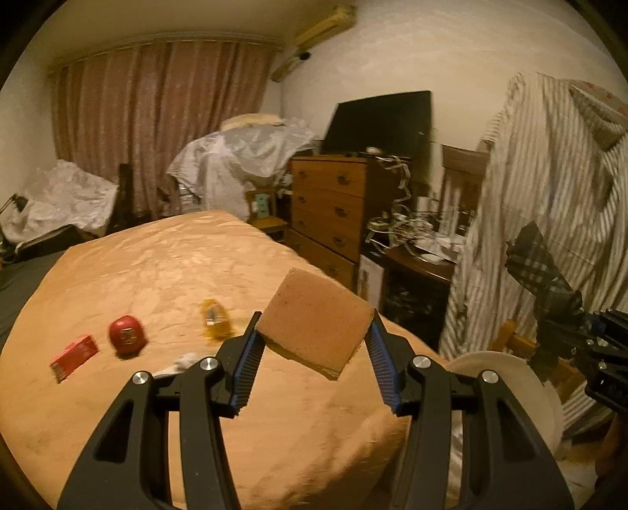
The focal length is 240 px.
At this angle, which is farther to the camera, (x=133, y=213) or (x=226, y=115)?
(x=226, y=115)

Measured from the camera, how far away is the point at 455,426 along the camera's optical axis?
199mm

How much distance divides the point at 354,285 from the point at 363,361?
3.667 ft

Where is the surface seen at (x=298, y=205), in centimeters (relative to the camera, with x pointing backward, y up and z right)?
(-185.2, 41.6, -14.3)

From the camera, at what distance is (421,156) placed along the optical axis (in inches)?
50.80

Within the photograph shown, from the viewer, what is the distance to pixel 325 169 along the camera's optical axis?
1479 mm

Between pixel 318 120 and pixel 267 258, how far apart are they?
1882 millimetres

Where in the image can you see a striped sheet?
[549, 188]

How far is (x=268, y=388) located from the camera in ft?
1.03

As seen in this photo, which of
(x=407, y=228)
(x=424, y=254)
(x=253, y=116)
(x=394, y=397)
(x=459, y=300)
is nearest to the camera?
(x=394, y=397)

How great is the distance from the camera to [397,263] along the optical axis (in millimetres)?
1029

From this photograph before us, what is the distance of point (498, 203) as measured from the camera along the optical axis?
61.2cm

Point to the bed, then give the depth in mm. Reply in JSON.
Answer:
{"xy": [157, 275], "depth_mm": 632}

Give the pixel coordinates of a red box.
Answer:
[72,355]

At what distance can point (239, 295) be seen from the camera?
21.59 inches

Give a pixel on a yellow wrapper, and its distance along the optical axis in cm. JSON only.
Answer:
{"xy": [214, 319], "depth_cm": 40.2}

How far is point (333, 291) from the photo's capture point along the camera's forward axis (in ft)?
0.36

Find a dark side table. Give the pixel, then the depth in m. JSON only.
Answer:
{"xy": [416, 271], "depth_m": 0.944}

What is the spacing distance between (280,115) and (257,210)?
140.4 cm

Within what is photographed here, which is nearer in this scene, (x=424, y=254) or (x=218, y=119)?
(x=424, y=254)

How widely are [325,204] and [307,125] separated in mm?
1192

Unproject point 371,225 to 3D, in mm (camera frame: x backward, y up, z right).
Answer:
(-1238, 174, 287)

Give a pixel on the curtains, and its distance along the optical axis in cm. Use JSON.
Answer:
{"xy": [157, 114], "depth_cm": 174.9}
